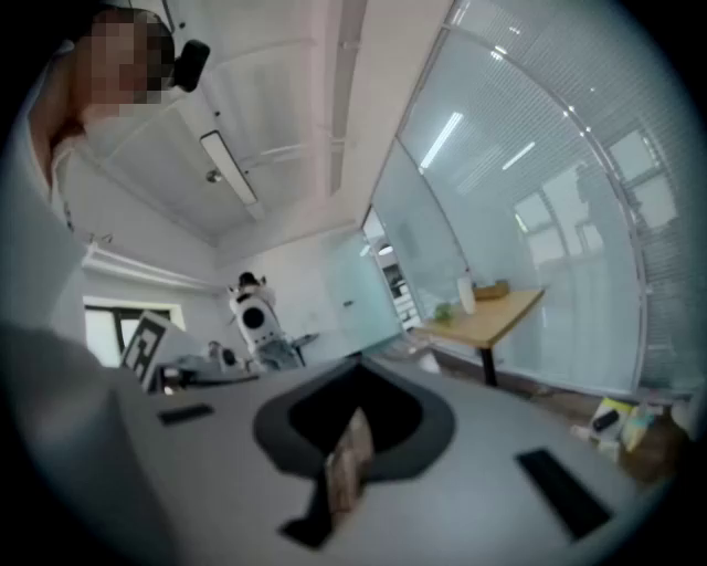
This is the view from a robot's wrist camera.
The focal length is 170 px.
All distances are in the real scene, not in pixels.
The direct distance between the spot at 421,258 and the spot at 292,165 works out to 8.6 feet.
The spot at 488,297 lies at roughly 3.1 feet from the camera.
From the lens, the spot at 204,238 is about 8.9 feet away.
The range from the camera to the spot at 292,165 is 8.1 feet.
The distance from the camera to the spot at 284,158 comes out to 6.4 feet.
Comparing the spot at 333,271 and the spot at 421,258, the more distant object is the spot at 333,271.
The distance from the camera to the spot at 350,134 comes out to 6.9 feet.
In the real scene, the spot at 350,134 and the spot at 204,238 are separated by 11.2 feet, point to point.
